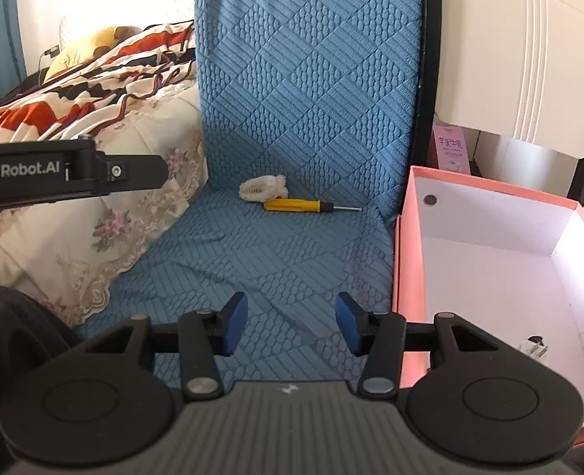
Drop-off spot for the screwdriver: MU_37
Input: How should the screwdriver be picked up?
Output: Grip it by its thick handle and keep the metal tip pointed away from people.
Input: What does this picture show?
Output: A black gripper is held over a blue quilted cloth with a yellow-handled screwdriver and a small white object on it, beside an open bin with a red rim.
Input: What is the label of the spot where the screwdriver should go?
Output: The screwdriver should go to MU_37.
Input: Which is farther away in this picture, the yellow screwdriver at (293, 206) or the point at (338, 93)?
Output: The yellow screwdriver at (293, 206).
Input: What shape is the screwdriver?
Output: It is long and straight, with a thick handle and a thin shaft.
